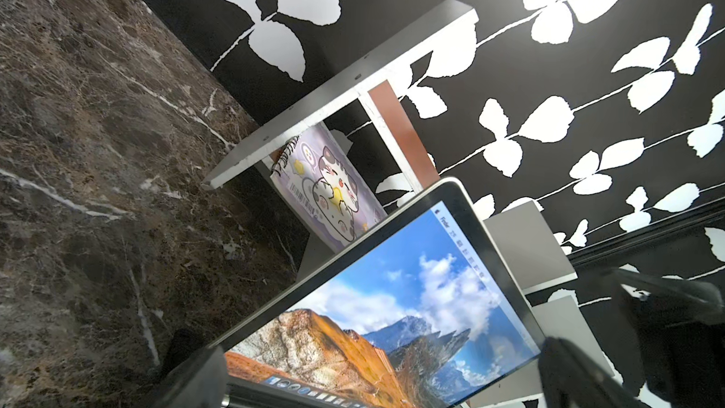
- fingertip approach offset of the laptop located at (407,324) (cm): 13.1
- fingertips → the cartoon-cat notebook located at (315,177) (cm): 31.4
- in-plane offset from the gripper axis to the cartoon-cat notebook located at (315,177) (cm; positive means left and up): 7.4, -8.3
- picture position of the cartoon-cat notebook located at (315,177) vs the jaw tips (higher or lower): higher
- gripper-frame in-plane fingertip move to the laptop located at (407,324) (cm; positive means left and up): -3.0, -14.0
